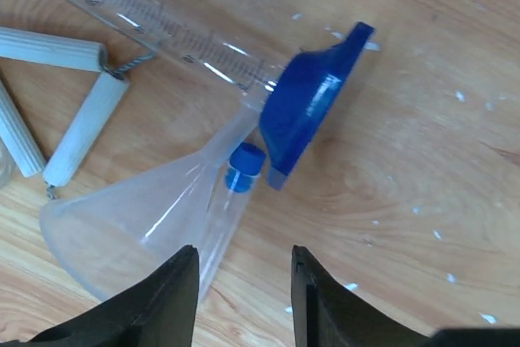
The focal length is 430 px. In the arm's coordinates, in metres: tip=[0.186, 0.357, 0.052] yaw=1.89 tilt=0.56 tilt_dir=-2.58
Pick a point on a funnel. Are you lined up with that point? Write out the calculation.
Funnel: pixel (115, 230)
Where the gripper would land: (260, 222)
Offset right in the image: about -0.066 m
Offset up in the image: about -0.008 m
Image right, in the arm's axes = (cos(yaw), sin(yaw)) = (cos(1.89), sin(1.89)) = (-0.314, 0.949)
Image up, in the arm's axes = (-sin(yaw), cos(yaw)) = (-0.949, -0.314)
Move = offset right * image right + offset up * image up = -0.066 * (-0.314, 0.949) + (-0.008) * (-0.949, -0.314) = (0.028, -0.060) m
Target = tip + move = (0.186, 0.357) + (0.028, -0.060) = (0.214, 0.297) m
Distance to move = sqrt(0.028^2 + (-0.060)^2) = 0.066 m
Lined up (within 0.02 m)? 0.066 >= 0.02, so no
